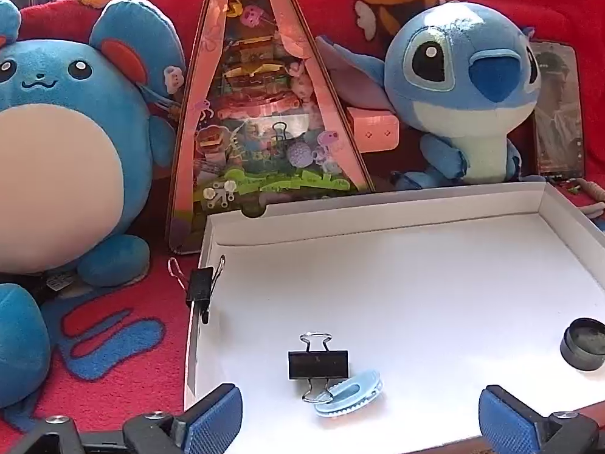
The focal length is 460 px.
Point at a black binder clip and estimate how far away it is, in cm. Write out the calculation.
Location: (310, 365)
Edge pixels: (288, 367), (348, 367)
Span in the image = 348 - 288 = 60 px
True span ~ 3.2 cm
Distance from the camera = focal length * true span / span in the image = 460 * 3.2 / 60 = 24.5 cm
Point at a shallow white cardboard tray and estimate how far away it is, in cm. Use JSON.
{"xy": [449, 291], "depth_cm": 31.9}
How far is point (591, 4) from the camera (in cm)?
40.1
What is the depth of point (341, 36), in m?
0.38
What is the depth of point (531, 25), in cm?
41.5
